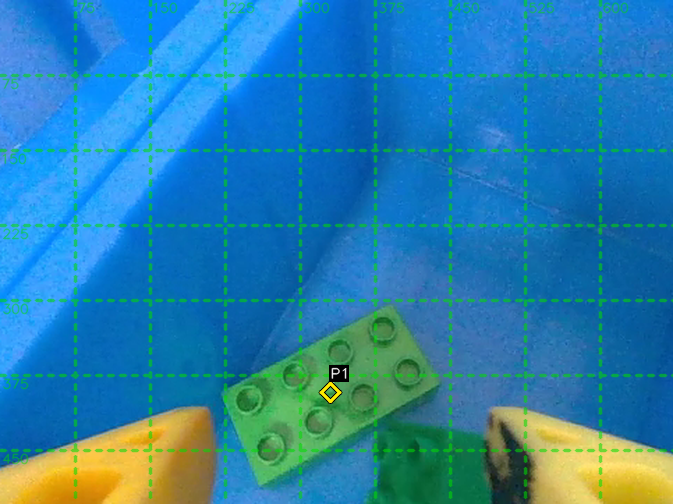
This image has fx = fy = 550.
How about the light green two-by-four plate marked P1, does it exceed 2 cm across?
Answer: Yes.
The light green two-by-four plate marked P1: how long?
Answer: Roughly 6.3 cm.
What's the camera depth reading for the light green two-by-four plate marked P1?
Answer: Roughly 17.2 cm.
